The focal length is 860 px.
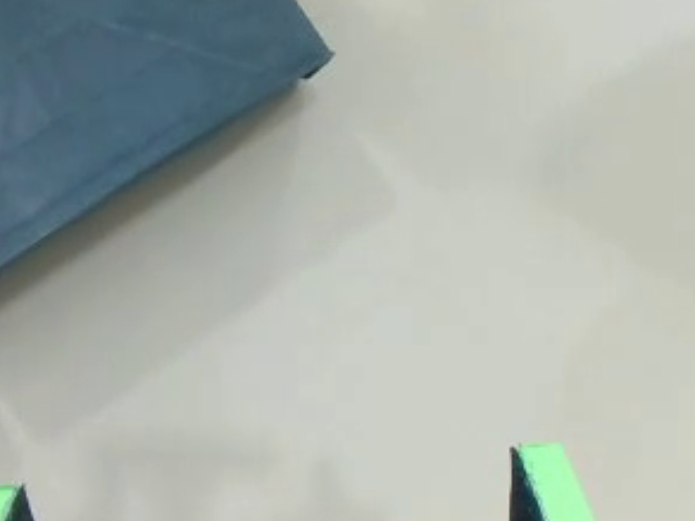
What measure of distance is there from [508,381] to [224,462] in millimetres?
144

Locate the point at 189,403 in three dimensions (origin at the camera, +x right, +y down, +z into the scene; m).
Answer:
(-0.074, 0.068, 0.400)

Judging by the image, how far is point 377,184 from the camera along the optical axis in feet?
1.443

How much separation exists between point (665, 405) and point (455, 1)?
250mm

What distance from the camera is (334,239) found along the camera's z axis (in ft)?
1.409

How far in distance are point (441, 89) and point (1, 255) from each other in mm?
245

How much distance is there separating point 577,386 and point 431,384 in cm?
7.6

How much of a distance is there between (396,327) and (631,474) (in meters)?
0.145

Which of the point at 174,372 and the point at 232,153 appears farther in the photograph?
the point at 232,153

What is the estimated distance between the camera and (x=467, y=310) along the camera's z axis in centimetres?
43.0

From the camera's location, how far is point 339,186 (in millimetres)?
437

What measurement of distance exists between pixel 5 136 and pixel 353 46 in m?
0.197

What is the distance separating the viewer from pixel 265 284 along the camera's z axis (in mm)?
419

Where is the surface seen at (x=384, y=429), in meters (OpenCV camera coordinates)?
(0.018, 0.081, 0.409)

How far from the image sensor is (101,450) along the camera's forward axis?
38.8cm

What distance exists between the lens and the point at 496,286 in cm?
43.5

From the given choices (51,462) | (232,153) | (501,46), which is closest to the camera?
(51,462)

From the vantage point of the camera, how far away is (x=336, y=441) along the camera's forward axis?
0.405 m

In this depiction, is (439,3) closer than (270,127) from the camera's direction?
No

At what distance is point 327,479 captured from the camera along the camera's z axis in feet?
1.311

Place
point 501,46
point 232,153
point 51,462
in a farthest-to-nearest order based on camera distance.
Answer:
1. point 501,46
2. point 232,153
3. point 51,462

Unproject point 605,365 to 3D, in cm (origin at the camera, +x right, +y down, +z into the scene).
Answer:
(13.4, 5.4, 43.2)
